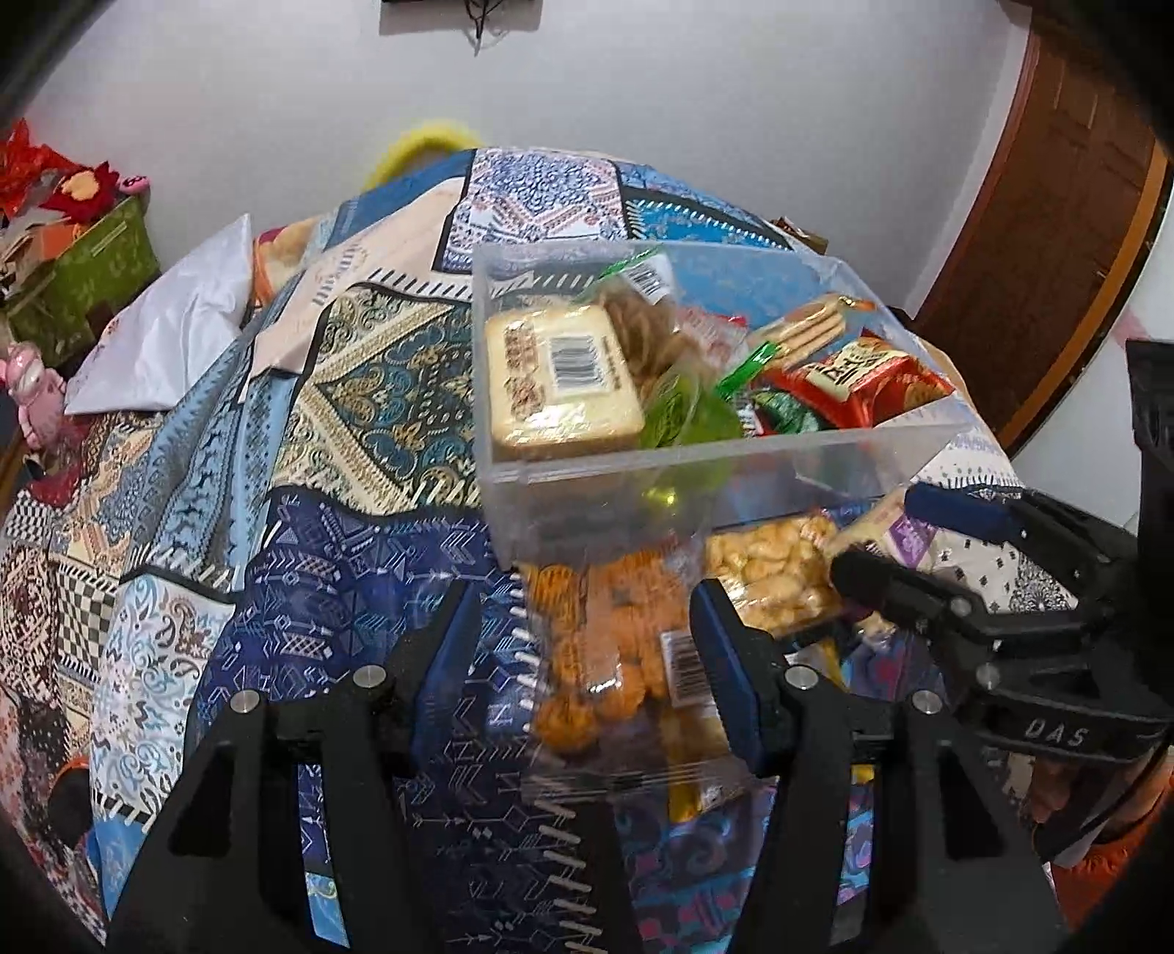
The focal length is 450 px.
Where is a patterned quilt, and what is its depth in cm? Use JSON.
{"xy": [263, 534], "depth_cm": 17.0}
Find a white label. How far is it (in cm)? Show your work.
Pixel: (577, 362)
Edges: (551, 366), (602, 361)
Apparent size = √((602 - 551)² + (366 - 361)²) = 51 px
Real size ≈ 1.9 cm
Distance from the camera = focal length · real size / apparent size = 450 · 1.9 / 51 = 16.8 cm
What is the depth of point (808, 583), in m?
0.162
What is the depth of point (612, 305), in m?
0.203
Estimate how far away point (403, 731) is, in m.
0.065
